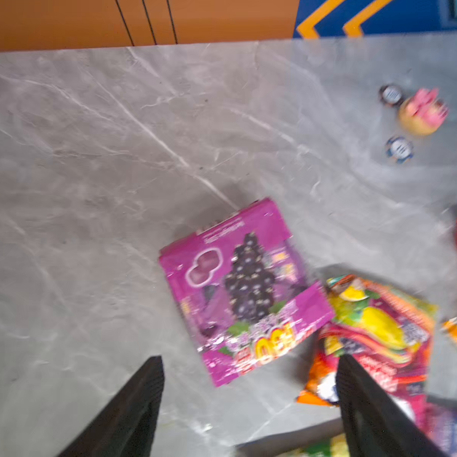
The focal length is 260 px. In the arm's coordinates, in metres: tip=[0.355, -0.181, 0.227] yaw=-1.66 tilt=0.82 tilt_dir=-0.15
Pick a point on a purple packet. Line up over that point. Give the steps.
Purple packet: at (251, 305)
Going straight down, the gripper lands at: (238, 344)
Error right in the image ~ 0.011 m
Error up in the image ~ 0.031 m
Image right, in the arm's axes = (cos(yaw), sin(yaw)) = (cos(-1.66), sin(-1.66)) = (-0.089, -0.996)
Image up, in the arm's axes = (-sin(yaw), cos(yaw)) = (0.996, -0.089)
Move = error right * image right + error up * image up = 0.011 * (-0.089, -0.996) + 0.031 * (0.996, -0.089) = (0.030, -0.014) m
New position = tip + move = (0.355, -0.181) + (0.030, -0.014) = (0.385, -0.195) m
Length of the move = sqrt(0.030**2 + (-0.014)**2) = 0.033 m
Lined up before the move (within 0.02 m)? 0.033 >= 0.02, so no
